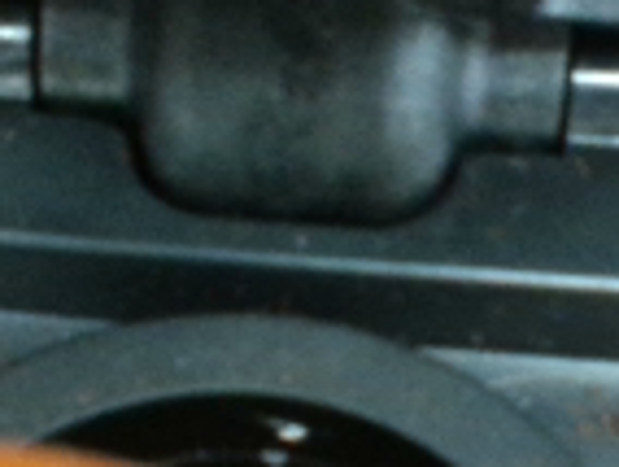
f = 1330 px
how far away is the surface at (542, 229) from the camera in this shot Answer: Approximately 9.2 cm
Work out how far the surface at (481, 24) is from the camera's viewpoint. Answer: Approximately 9.2 cm
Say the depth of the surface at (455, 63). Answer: Approximately 9.2 cm
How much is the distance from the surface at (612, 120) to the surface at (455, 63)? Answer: Approximately 1.3 cm
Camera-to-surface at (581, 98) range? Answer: Approximately 9.5 cm
